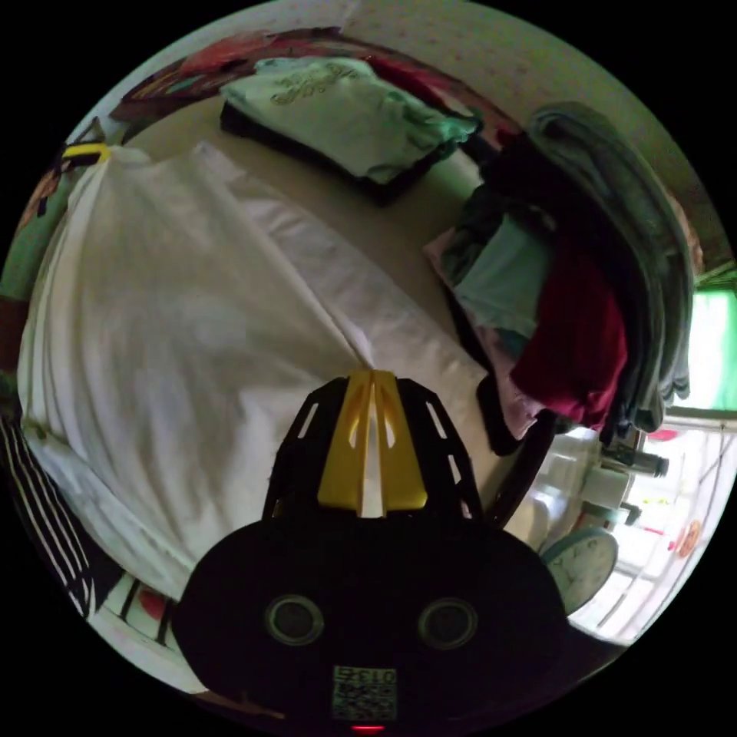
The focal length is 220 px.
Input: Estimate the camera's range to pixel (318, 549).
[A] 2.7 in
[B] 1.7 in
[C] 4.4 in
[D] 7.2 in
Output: [B]
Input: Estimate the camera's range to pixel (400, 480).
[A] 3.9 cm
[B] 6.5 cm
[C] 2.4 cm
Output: [B]
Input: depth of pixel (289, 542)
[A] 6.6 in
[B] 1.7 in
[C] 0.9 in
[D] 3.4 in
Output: [B]
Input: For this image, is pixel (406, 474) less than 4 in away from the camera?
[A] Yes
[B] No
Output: [A]
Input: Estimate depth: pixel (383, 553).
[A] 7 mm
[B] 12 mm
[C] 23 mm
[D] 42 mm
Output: [D]
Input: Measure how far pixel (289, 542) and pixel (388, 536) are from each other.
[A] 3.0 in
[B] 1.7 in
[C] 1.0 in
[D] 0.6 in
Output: [C]
